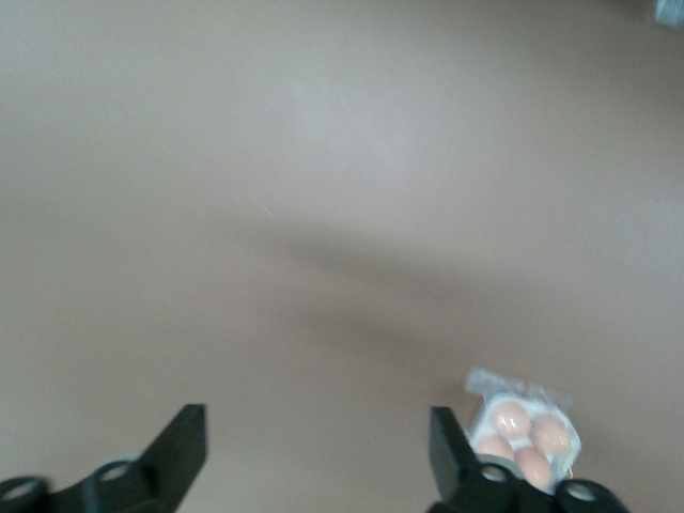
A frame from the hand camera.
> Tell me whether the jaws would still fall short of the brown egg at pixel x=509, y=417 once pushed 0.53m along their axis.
No.
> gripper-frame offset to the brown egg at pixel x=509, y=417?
20.2cm right; 14.8cm down; 30.7cm forward.
